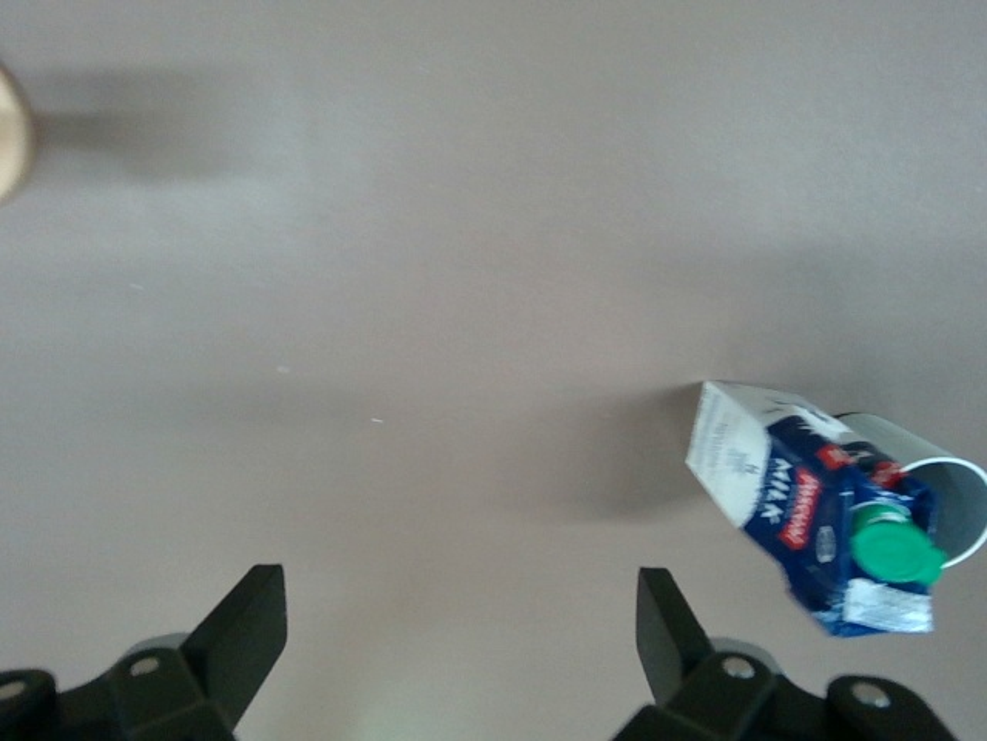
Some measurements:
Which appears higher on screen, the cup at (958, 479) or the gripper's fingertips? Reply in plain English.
The cup at (958, 479) is higher in the picture.
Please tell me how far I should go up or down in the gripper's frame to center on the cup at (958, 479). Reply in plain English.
The up/down offset of the cup at (958, 479) from the tool axis, in the tool frame, is 0.028 metres down.
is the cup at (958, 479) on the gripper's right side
yes
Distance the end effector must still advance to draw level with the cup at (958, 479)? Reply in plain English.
Along the tool axis, the cup at (958, 479) sits beyond the tool tip by 0.237 metres.
